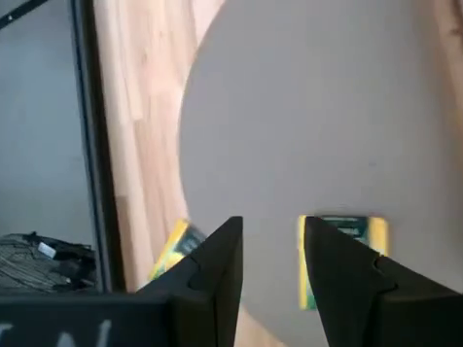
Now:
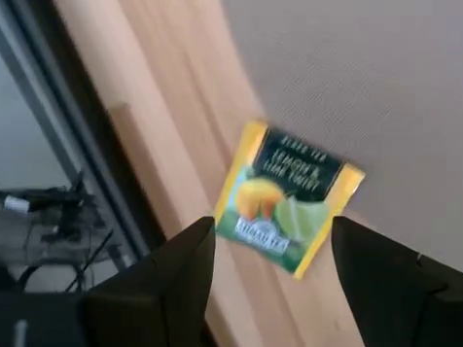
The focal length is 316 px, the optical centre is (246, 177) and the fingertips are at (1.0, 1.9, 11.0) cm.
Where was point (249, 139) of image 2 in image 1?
[178, 229]
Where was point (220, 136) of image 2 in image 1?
[166, 225]
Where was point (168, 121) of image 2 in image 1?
[143, 210]
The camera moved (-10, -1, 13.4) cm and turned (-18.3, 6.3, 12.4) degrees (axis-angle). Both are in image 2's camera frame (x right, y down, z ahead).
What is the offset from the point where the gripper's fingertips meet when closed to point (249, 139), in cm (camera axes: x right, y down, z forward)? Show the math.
Match in image 1: (178, 229)
Lens distortion: small
With the camera's turn undone = (178, 229) rotated by (18.3, -6.3, -12.4) degrees = (143, 146)
Parallax in x = 143 - 249 = -106 px
Pixels from centre = 143 - 246 = -103 px
Depth = (focal length · move right - pixels from centre · move ahead) / parallax = (316 · (-10) - (-103) · 13.4) / (-106) = (-3160 - (-1380.2)) / (-106) = -1779.8 / (-106) = 16.8 cm
Right of the camera = (x - centre x) · depth / focal length = (249 - 246) · 16.8 / 316 = 0.2 cm
Down from the camera = (y - centre y) · depth / focal length = (139 - 177) · 16.8 / 316 = -2.0 cm
From the fingertips = (right, down, depth) - fingertips = (0.2, -2.0, 16.8) - (1.0, 1.9, 11.0) = (-0.8, -3.9, 5.8) cm
Would the fingertips close on that exact spot? no
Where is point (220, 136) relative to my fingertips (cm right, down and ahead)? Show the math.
Match in image 1: (166, 225)
Lens distortion: small
With the camera's turn undone = (166, 225) rotated by (18.3, -6.3, -12.4) degrees = (130, 144)
Parallax in x = 130 - 220 = -90 px
Pixels from centre = 130 - 246 = -116 px
Depth = (focal length · move right - pixels from centre · move ahead) / parallax = (316 · (-10) - (-116) · 13.4) / (-90) = (-3160 - (-1554.4)) / (-90) = -1605.6 / (-90) = 17.8 cm
Right of the camera = (x - centre x) · depth / focal length = (220 - 246) · 17.8 / 316 = -1.5 cm
Down from the camera = (y - centre y) · depth / focal length = (136 - 177) · 17.8 / 316 = -2.3 cm
From the fingertips = (right, down, depth) - fingertips = (-1.5, -2.3, 17.8) - (1.0, 1.9, 11.0) = (-2.5, -4.2, 6.8) cm
Would the fingertips close on that exact spot? no
